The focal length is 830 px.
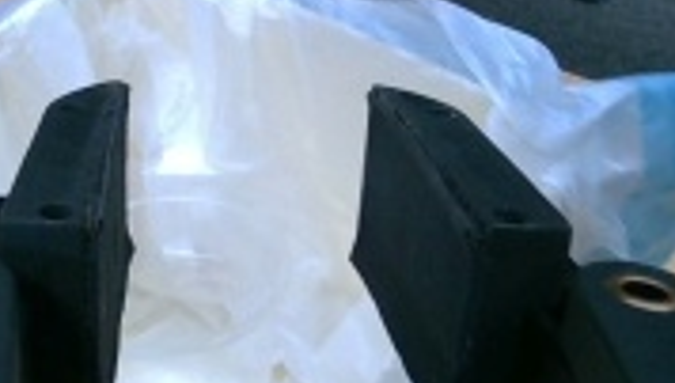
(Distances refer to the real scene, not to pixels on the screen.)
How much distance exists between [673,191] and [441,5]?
2.88 inches

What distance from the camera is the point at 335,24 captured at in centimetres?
24.0

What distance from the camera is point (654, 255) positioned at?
0.757 ft

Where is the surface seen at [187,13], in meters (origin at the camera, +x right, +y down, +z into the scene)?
(-0.049, -0.058, 0.260)

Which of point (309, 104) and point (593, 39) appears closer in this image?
point (309, 104)

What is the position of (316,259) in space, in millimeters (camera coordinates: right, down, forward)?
(-8, 23, 288)

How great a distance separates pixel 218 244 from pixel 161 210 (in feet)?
0.08

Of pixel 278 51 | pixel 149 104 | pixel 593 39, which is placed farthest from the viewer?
pixel 593 39

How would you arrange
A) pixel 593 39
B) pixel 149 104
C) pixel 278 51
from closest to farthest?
pixel 278 51 → pixel 149 104 → pixel 593 39

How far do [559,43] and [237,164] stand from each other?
1.31 m

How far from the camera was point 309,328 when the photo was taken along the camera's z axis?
30.4cm

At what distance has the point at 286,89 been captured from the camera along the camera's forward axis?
0.26 metres

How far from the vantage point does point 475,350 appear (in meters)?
0.08

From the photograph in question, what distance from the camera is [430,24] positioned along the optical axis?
0.23 meters

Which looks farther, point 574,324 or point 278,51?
point 278,51

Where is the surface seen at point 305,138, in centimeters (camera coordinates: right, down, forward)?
(-1.1, -1.7, 26.2)

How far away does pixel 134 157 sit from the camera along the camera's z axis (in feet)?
0.90

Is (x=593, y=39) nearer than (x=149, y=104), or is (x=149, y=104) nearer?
(x=149, y=104)

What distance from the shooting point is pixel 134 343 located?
12.14 inches

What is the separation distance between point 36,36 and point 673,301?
0.694 feet

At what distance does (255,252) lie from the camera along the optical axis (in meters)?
0.29

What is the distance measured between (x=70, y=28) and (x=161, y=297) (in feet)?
0.36
